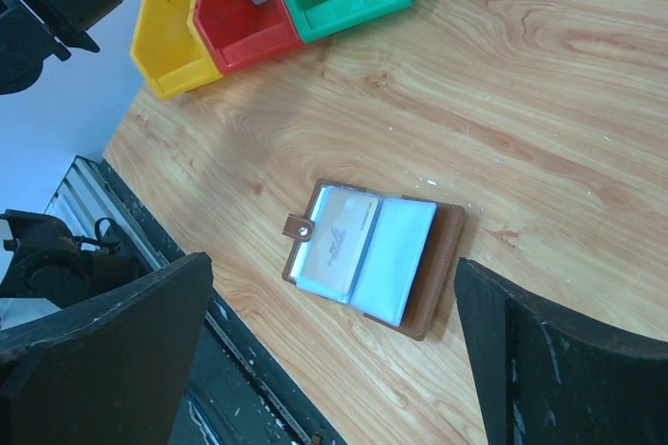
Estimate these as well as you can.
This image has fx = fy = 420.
(1) Suppose you drive the end effector forward by 20 centimetres. Would you still come up short of the tan credit card?
Solution: No
